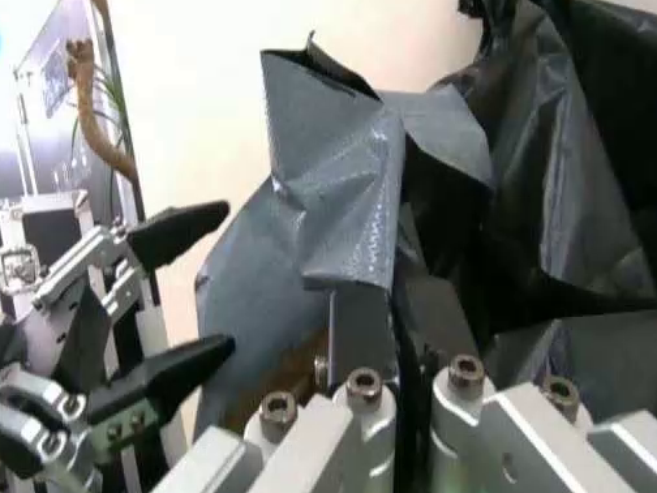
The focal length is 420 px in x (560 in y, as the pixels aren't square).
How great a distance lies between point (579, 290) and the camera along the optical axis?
8.62 inches

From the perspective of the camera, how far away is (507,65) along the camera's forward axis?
9.72 inches

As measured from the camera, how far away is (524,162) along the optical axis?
22.6 cm

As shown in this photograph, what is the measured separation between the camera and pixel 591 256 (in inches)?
8.57

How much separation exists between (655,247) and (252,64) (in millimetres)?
399

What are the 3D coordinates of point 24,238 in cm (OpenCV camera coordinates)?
(-70.9, -1.4, 99.4)

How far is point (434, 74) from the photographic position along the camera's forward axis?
333mm

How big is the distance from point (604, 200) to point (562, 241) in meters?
0.031

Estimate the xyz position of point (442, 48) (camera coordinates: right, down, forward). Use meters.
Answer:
(0.087, -0.113, 0.326)

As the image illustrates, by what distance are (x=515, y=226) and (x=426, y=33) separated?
0.160m

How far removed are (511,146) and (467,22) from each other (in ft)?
0.382

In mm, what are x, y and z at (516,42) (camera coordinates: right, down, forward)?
(110, -89, 247)

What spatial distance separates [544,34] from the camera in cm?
23.5

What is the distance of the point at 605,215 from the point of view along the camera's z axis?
21.8cm

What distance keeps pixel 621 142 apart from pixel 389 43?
7.20 inches

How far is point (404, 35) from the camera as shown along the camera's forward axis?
34.8 cm

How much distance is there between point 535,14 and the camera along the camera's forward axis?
0.248m

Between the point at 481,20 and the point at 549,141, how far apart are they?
4.28 inches
